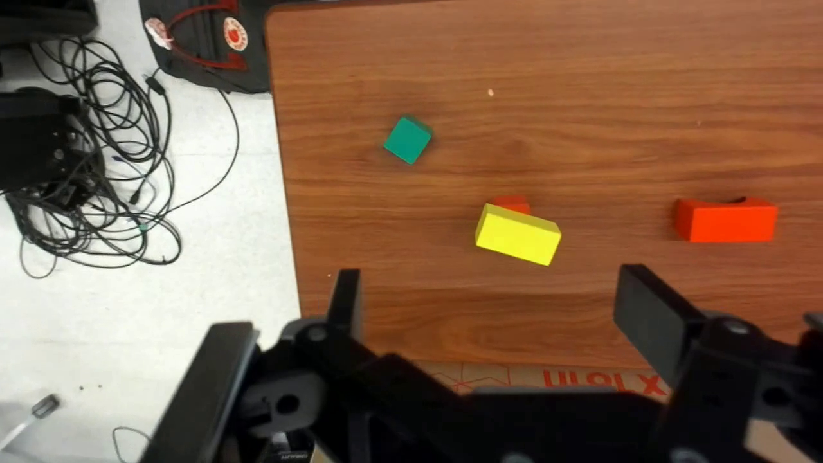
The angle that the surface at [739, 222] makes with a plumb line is 88°.
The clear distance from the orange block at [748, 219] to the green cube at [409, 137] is 217 mm.
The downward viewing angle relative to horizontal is 69°.
